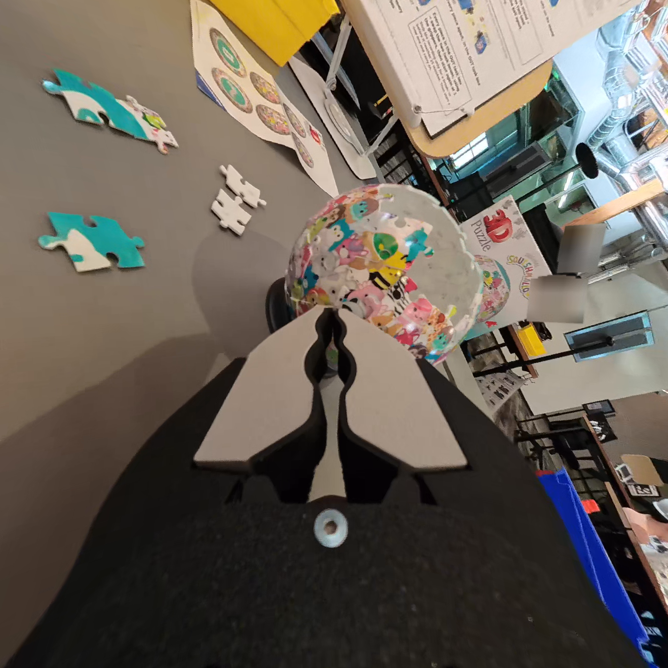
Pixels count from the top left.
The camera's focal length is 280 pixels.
Along the optical axis, the blue bin at (578,524) lies beyond the ball at (361,267) by 12.8 centimetres.
In camera coordinates, the spot at (39,482) has a depth of 9.1 centimetres.
From where the picture was taken, the spot at (607,642) is about 4.1 centimetres away.
The instruction sheet at (253,90) is at a depth of 32.0 centimetres.
The nearer to the camera, of the yellow box at (278,21) and the puzzle box at (506,253), is the yellow box.
The distance between the lens and the spot at (472,6) is 39.4 centimetres.
